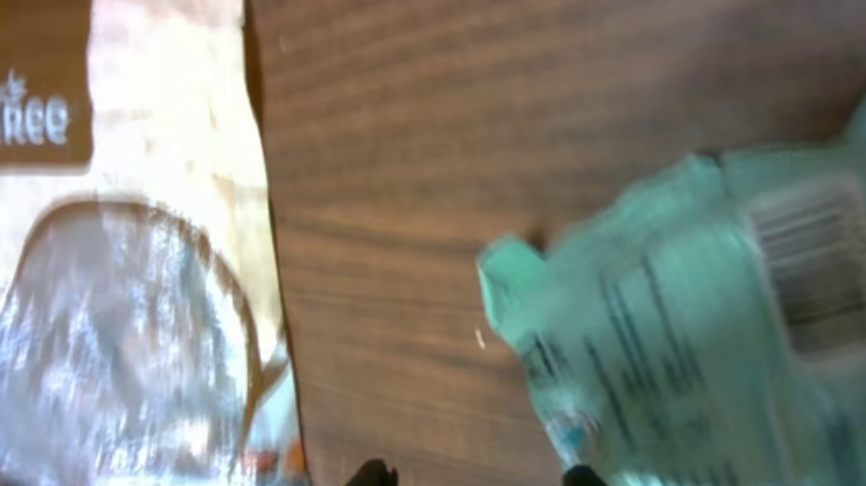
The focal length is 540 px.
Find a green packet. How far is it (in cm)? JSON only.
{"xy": [746, 331], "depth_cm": 8.8}
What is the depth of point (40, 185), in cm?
15.6
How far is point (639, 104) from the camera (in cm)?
10.5
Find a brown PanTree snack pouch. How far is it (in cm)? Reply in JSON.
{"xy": [137, 425], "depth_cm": 17.9}
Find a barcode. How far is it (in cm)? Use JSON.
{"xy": [815, 233], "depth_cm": 8.1}
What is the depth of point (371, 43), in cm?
12.8
